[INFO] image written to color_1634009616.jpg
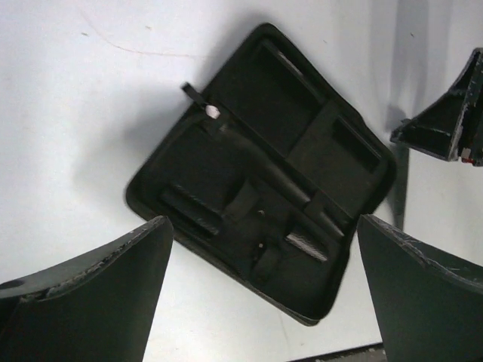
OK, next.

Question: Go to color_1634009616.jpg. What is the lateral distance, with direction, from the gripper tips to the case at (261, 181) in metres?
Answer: left: 0.004

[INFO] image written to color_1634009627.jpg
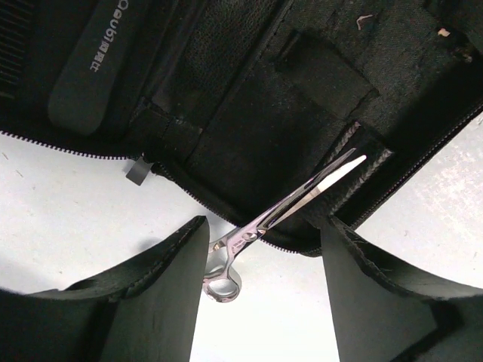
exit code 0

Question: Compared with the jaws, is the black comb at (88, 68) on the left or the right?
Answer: left

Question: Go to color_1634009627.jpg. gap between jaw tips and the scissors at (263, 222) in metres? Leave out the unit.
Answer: 0.015

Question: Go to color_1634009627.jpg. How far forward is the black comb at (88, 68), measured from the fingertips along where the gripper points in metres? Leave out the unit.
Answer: 0.033

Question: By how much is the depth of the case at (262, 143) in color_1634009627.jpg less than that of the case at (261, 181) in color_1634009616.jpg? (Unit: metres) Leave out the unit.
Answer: 0.163

